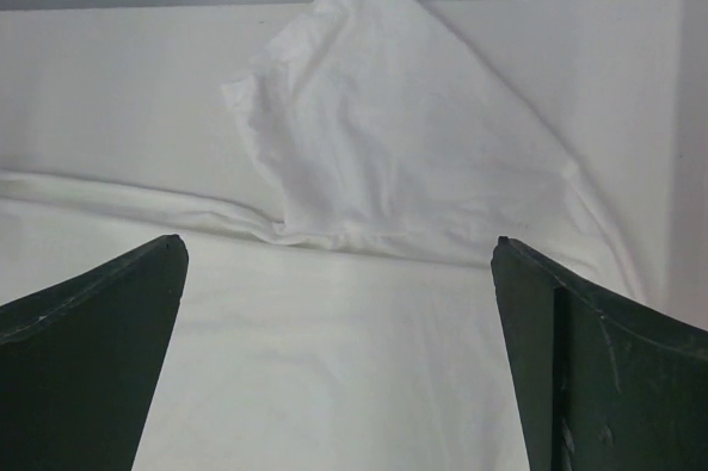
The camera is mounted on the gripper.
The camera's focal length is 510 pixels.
Prompt: From the tips of the fingers, how far is it to the white cloth at (x=408, y=155)?
Response: ~18.5cm

